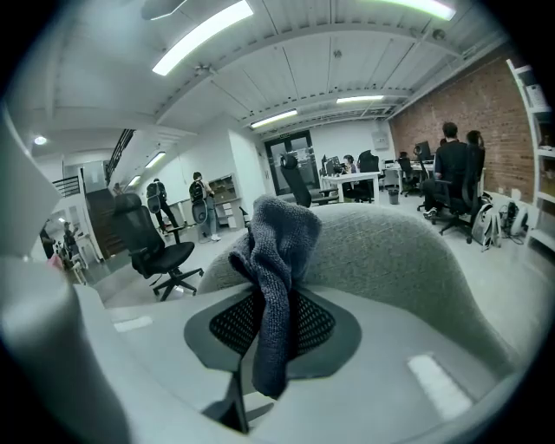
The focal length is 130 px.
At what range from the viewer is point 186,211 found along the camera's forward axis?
3.314 m

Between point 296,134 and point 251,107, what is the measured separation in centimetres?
196.8

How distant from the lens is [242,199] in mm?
3032

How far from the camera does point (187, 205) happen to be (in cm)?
323.6

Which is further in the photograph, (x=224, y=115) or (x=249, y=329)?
(x=224, y=115)

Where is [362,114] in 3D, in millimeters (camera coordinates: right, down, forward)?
(2829, -3367, 3126)

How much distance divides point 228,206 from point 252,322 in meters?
2.858

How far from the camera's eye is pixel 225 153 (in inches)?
111.45

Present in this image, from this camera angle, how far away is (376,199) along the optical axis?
1.476 m

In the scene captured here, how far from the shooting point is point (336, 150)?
3930 millimetres

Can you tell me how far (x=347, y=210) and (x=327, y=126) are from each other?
16.519ft

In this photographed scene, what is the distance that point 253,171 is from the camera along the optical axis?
12.155 feet

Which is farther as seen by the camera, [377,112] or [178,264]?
[377,112]

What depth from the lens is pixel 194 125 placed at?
265.4cm

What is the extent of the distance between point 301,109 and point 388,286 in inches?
174.72

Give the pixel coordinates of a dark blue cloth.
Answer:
(277, 251)

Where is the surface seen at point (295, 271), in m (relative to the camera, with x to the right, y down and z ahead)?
(0.015, 0.040, 0.092)

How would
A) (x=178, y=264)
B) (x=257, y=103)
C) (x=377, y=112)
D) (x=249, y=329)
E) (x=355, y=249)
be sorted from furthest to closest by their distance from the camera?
(x=377, y=112) → (x=257, y=103) → (x=178, y=264) → (x=355, y=249) → (x=249, y=329)
